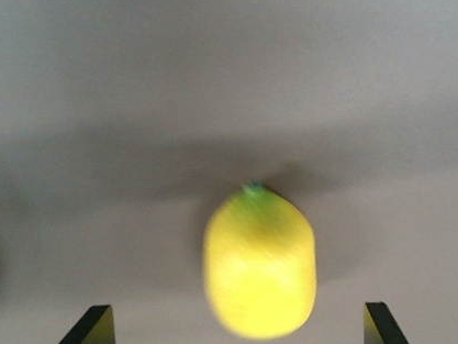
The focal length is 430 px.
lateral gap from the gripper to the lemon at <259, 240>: right: 0.7 cm
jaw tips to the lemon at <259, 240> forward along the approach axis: 4.6 cm
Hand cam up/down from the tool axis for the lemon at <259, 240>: up
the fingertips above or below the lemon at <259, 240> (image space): below
